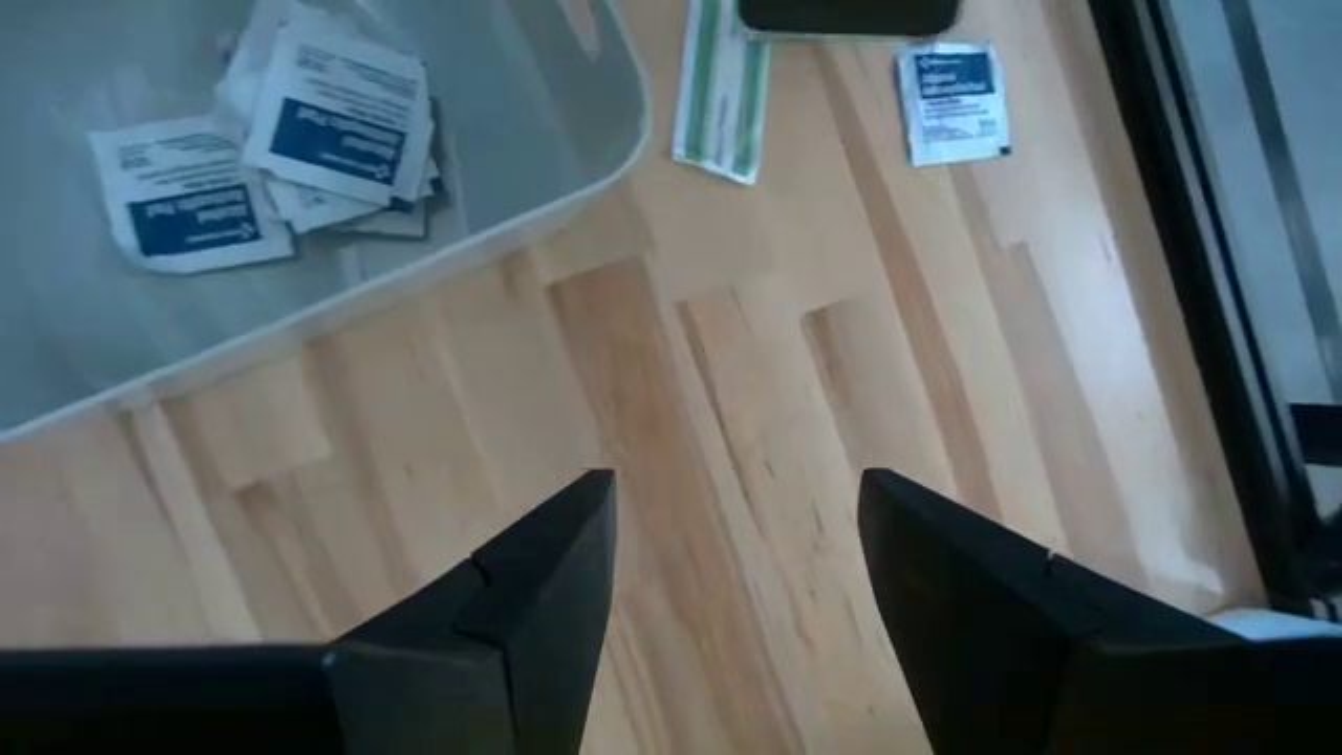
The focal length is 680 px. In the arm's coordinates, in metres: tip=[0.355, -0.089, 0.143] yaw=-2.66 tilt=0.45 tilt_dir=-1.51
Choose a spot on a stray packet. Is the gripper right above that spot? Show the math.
Stray packet: pixel (193, 221)
Going straight down, the gripper lands at: (634, 445)
Gap right in the image ≈ -0.147 m
Gap up in the image ≈ 0.073 m
Image right, in the arm's axes = (cos(yaw), sin(yaw)) = (cos(-2.66), sin(-2.66)) = (-0.886, -0.463)
Image up, in the arm's axes = (-sin(yaw), cos(yaw)) = (0.463, -0.886)
Move = gap right × image right + gap up × image up = -0.147 × (-0.886, -0.463) + 0.073 × (0.463, -0.886) = (0.164, 0.003) m
Goal = tip + move = (0.355, -0.089) + (0.164, 0.003) = (0.519, -0.086) m
Distance to move = √(0.164² + 0.003²) = 0.164 m
Lined up (within 0.02 m)? 0.164 ≥ 0.02, so no
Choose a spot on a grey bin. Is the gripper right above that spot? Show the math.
Grey bin: pixel (122, 334)
Going straight down, the gripper lands at: (634, 445)
Gap right in the image ≈ -0.168 m
Gap up in the image ≈ 0.037 m
Image right, in the arm's axes = (cos(yaw), sin(yaw)) = (cos(-2.66), sin(-2.66)) = (-0.886, -0.463)
Image up, in the arm's axes = (-sin(yaw), cos(yaw)) = (0.463, -0.886)
Move = gap right × image right + gap up × image up = -0.168 × (-0.886, -0.463) + 0.037 × (0.463, -0.886) = (0.166, 0.045) m
Goal = tip + move = (0.355, -0.089) + (0.166, 0.045) = (0.521, -0.044) m
Distance to move = √(0.166² + 0.045²) = 0.172 m
Lined up (within 0.02 m)? 0.172 ≥ 0.02, so no
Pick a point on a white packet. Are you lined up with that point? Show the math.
White packet: pixel (338, 137)
Going straight down, the gripper lands at: (634, 445)
Gap right in the image ≈ -0.102 m
Gap up in the image ≈ 0.103 m
Image right, in the arm's axes = (cos(yaw), sin(yaw)) = (cos(-2.66), sin(-2.66)) = (-0.886, -0.463)
Image up, in the arm's axes = (-sin(yaw), cos(yaw)) = (0.463, -0.886)
Move = gap right × image right + gap up × image up = -0.102 × (-0.886, -0.463) + 0.103 × (0.463, -0.886) = (0.138, -0.044) m
Goal = tip + move = (0.355, -0.089) + (0.138, -0.044) = (0.493, -0.133) m
Distance to move = √(0.138² + (-0.044)²) = 0.145 m
Lined up (within 0.02 m)? 0.145 ≥ 0.02, so no
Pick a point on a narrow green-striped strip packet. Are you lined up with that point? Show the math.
Narrow green-striped strip packet: pixel (724, 63)
Going straight down, the gripper lands at: (634, 445)
Gap right in the image ≈ 0.033 m
Gap up in the image ≈ 0.150 m
Image right, in the arm's axes = (cos(yaw), sin(yaw)) = (cos(-2.66), sin(-2.66)) = (-0.886, -0.463)
Image up, in the arm's axes = (-sin(yaw), cos(yaw)) = (0.463, -0.886)
Move = gap right × image right + gap up × image up = 0.033 × (-0.886, -0.463) + 0.150 × (0.463, -0.886) = (0.040, -0.148) m
Goal = tip + move = (0.355, -0.089) + (0.040, -0.148) = (0.395, -0.237) m
Distance to move = √(0.040² + (-0.148)²) = 0.153 m
Lined up (within 0.02 m)? 0.153 ≥ 0.02, so no
